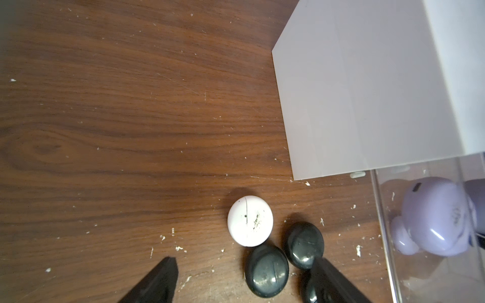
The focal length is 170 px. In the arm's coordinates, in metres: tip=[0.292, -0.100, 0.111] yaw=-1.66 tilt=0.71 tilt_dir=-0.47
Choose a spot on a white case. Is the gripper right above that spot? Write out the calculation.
White case: at (250, 221)
Spot straight below the gripper: (215, 228)
Offset right in the image ≈ 0.031 m
Offset up in the image ≈ 0.008 m
Image right, in the arm's axes = (cos(yaw), sin(yaw)) = (cos(-1.66), sin(-1.66)) = (-0.089, -0.996)
Image up, in the arm's axes = (-sin(yaw), cos(yaw)) = (0.996, -0.089)
Move = offset right × image right + offset up × image up = 0.031 × (-0.089, -0.996) + 0.008 × (0.996, -0.089) = (0.005, -0.032) m
Goal = tip + move = (0.292, -0.100) + (0.005, -0.032) = (0.297, -0.132) m
Distance to move = √(0.005² + (-0.032)²) = 0.032 m
Lined up (within 0.02 m)? 0.032 ≥ 0.02, so no
